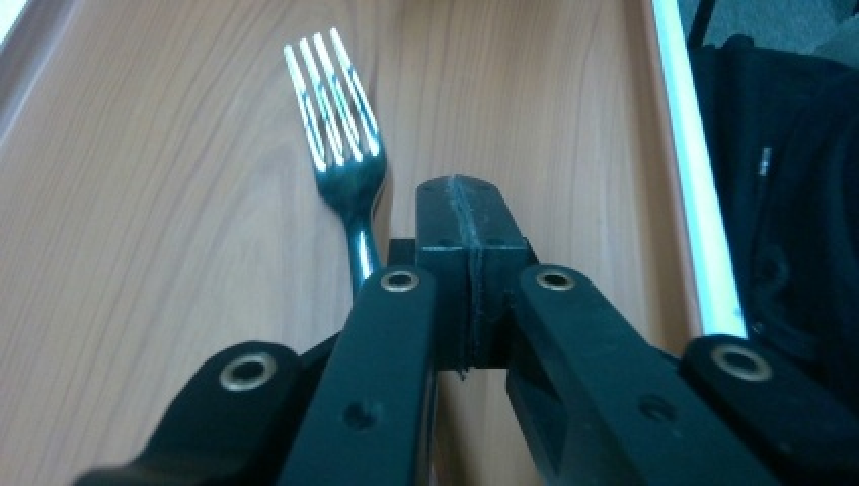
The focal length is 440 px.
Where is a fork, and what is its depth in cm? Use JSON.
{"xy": [349, 167], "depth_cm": 14.3}
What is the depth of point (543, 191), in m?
0.128
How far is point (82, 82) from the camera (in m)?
0.191
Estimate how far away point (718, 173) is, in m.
0.195
